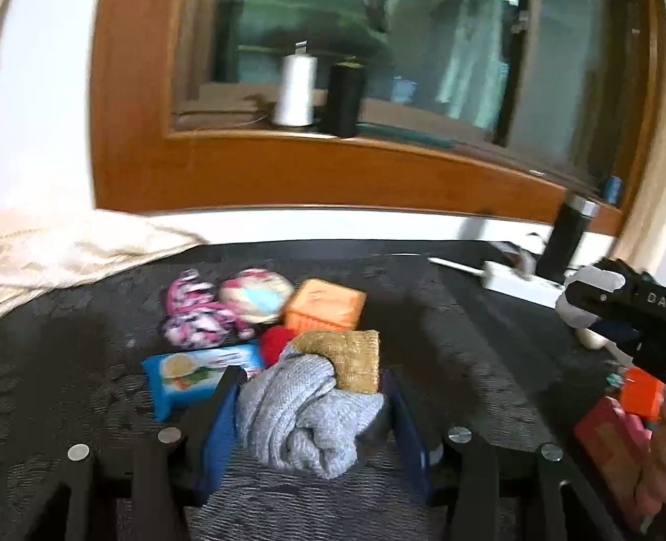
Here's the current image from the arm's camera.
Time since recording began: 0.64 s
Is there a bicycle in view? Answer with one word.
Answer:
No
Can you tell how far the spot at (262, 299) is from the camera?
Answer:
27.6 cm.
How far into the scene is the point near (47, 391), counting from the camera?
Answer:
18.5 cm.
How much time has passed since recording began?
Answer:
0.64 s
Check: the ribbed orange cube near (325, 306) nearer than 70 cm to camera? (Y/N)
Answer:
Y.
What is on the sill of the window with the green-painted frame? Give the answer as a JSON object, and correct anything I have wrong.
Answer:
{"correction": "The window frame is brown wood, not painted green.", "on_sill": ["white cylinder", "black cylinder"]}
What's the length of the vector from the ribbed orange cube near (325, 306) to the spot at (215, 378)?
Answer:
11.3 cm.
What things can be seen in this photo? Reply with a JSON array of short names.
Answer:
["wood-framed window", "white cylinder", "black cylinders", "cream cloth", "black table covering", "blue and white packet", "orange cube", "rolled grey fabric", "mustard fabric", "pink and black patterned bundle", "white power strip", "black gripper"]
